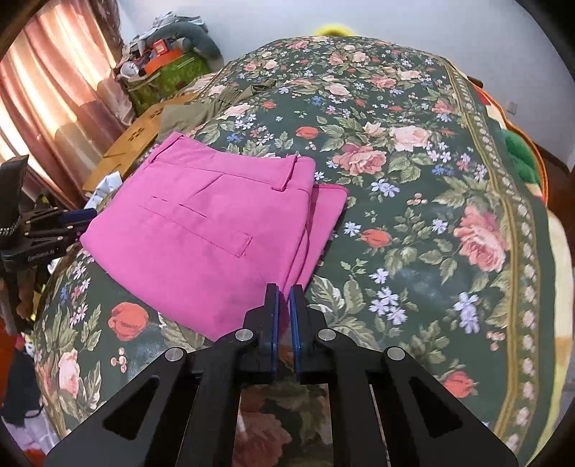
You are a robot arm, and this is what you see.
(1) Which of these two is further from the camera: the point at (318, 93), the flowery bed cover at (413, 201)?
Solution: point at (318, 93)
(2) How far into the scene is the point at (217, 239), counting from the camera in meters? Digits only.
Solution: 0.135
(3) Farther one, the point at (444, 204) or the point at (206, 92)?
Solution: point at (206, 92)
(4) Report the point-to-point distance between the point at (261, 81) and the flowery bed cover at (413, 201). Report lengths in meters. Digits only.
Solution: 0.565
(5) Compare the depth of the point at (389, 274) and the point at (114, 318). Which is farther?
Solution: point at (389, 274)
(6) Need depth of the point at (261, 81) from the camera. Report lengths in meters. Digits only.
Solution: 0.515
